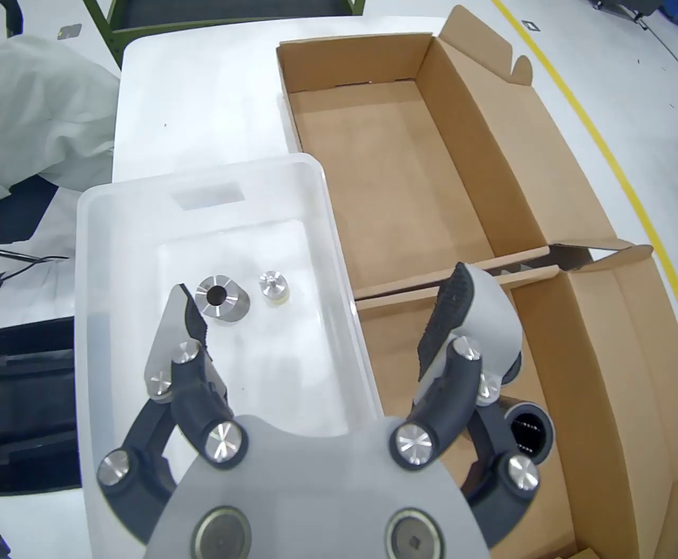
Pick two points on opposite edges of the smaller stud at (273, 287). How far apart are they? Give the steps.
Actual size ≈ 2.3 cm
Opposite edges: (262, 293), (286, 281)
Size in pixels = √((286 − 262)² + (293 − 281)²) = 27 px
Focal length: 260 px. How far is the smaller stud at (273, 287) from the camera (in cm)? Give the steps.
Depth = focal length × actual size ÷ size in pixels = 260 × 2.3 ÷ 27 = 22.1 cm
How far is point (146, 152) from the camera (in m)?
0.318
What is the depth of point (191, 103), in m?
0.345
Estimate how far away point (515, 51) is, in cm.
141.0
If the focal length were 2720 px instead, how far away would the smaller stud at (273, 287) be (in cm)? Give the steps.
Depth = focal length × actual size ÷ size in pixels = 2720 × 2.3 ÷ 27 = 231.7 cm
